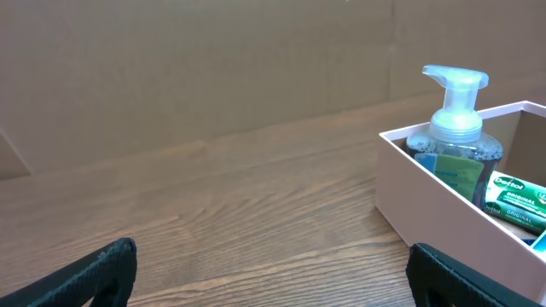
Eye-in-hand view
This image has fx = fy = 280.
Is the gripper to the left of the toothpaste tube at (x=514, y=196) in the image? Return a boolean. true
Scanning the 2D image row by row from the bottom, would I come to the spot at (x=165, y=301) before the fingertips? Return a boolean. true
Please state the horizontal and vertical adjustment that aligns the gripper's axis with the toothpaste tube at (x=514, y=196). right: 10.2 inches / down: 3.9 inches
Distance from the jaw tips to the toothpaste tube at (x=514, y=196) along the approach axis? approximately 6.9 inches
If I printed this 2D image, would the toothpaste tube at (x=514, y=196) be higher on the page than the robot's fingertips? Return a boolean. true
